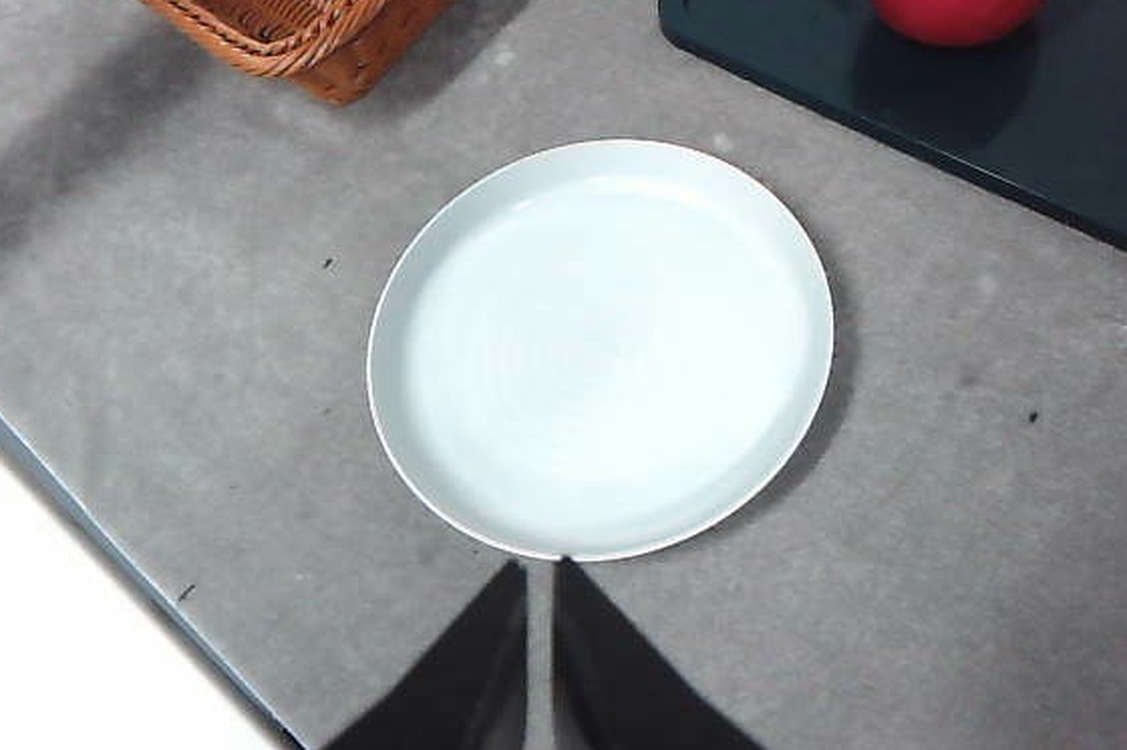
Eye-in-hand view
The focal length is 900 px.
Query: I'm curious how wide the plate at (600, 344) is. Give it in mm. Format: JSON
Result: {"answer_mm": 185}
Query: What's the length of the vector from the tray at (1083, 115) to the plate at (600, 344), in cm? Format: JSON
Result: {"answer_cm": 21.2}
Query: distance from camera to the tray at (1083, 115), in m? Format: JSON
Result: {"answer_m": 0.362}
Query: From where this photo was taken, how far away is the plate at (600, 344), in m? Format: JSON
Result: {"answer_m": 0.372}
